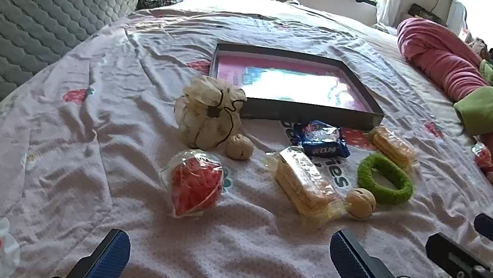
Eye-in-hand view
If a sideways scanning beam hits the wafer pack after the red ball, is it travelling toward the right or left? Right
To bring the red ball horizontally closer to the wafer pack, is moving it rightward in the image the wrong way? No
